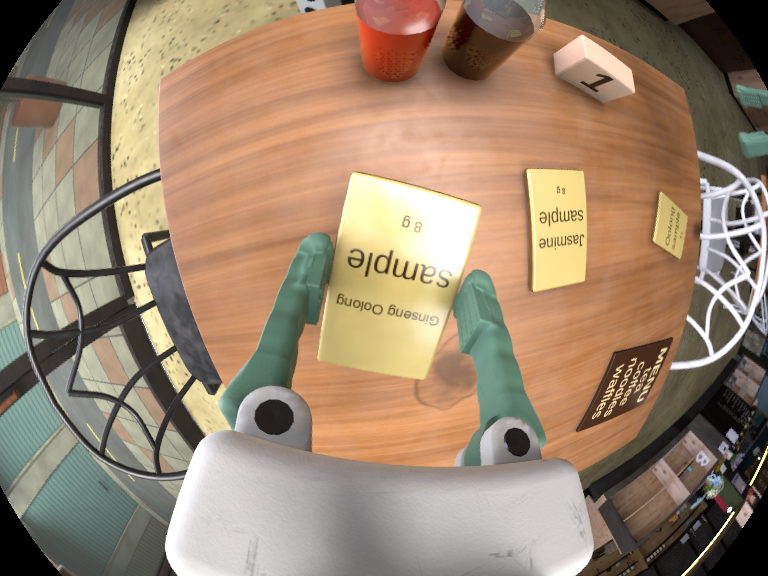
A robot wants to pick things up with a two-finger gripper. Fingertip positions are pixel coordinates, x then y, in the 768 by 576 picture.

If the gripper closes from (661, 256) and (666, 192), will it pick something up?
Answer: Yes

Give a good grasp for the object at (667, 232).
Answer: [[663, 259], [673, 198]]

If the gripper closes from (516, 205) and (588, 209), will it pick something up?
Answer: Yes

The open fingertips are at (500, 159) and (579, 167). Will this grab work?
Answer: No

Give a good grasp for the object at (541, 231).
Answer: [[517, 232], [589, 225]]

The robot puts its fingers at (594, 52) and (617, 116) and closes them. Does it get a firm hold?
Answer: Yes

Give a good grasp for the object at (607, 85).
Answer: [[570, 36], [609, 114]]

